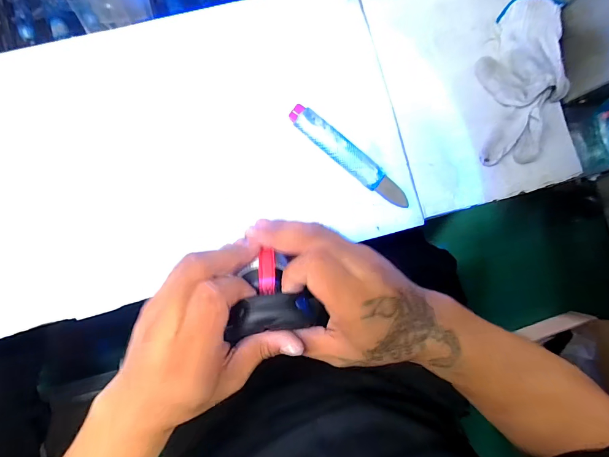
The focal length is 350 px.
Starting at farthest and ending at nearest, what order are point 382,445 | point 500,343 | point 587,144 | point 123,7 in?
point 587,144 → point 123,7 → point 382,445 → point 500,343

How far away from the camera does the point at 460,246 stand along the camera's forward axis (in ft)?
3.834

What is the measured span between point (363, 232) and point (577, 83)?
289 millimetres

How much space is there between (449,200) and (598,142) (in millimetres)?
197

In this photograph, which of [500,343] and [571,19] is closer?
[500,343]

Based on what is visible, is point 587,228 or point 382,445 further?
point 587,228

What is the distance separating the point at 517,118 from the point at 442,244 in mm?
854

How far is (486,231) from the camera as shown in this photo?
112.2 centimetres

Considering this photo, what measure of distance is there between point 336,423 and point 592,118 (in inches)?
17.95

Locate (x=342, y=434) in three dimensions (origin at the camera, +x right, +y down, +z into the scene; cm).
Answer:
(3.7, 20.0, 33.3)

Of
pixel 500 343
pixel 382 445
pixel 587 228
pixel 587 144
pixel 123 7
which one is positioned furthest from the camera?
pixel 587 228

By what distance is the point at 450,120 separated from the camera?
407mm

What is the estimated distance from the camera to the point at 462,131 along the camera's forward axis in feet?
1.328

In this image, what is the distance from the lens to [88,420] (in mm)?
261

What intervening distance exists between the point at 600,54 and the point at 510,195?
161 mm

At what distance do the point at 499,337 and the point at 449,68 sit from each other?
11.90 inches

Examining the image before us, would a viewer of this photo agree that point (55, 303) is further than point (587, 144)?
No

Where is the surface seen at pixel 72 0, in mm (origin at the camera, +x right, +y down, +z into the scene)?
(-235, -231, 353)

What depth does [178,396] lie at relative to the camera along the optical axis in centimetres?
22.5

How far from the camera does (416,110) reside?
1.328 ft

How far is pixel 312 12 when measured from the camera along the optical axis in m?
0.395

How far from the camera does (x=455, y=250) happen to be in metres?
1.179

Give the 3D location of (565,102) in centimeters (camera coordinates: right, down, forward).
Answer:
(30.5, -14.7, 40.6)
